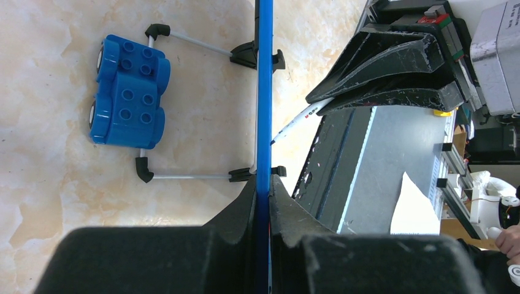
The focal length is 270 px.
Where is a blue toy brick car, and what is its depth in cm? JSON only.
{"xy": [127, 119], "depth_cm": 21.1}
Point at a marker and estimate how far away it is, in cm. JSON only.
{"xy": [316, 106], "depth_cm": 25.5}
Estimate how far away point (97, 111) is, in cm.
20.4
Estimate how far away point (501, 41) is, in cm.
11.6
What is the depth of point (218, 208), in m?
0.306
